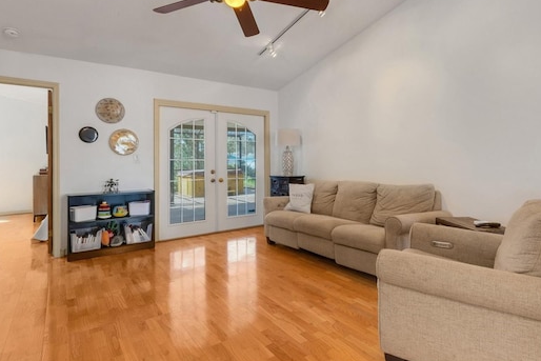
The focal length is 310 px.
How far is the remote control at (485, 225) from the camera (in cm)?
259.6
